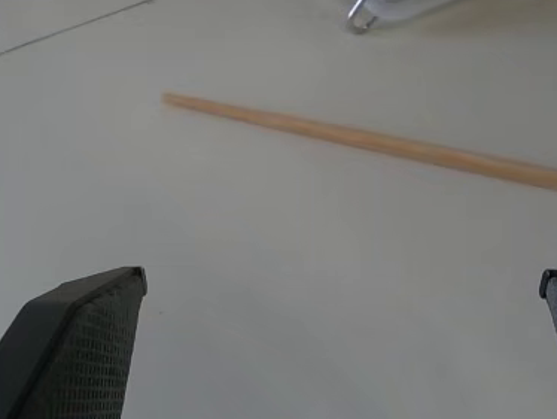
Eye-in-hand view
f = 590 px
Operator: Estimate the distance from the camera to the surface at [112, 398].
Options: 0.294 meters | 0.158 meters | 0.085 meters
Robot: 0.085 meters
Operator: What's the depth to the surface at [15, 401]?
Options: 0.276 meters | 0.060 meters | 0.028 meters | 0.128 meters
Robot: 0.060 meters
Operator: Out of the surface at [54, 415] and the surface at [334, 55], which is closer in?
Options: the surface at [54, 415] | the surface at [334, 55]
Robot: the surface at [54, 415]
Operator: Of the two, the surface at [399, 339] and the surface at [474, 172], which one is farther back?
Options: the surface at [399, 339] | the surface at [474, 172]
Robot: the surface at [474, 172]
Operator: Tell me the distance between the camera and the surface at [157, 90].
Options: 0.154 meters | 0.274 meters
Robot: 0.274 meters
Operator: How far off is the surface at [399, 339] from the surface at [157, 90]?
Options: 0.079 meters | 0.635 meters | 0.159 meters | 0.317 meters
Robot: 0.159 meters
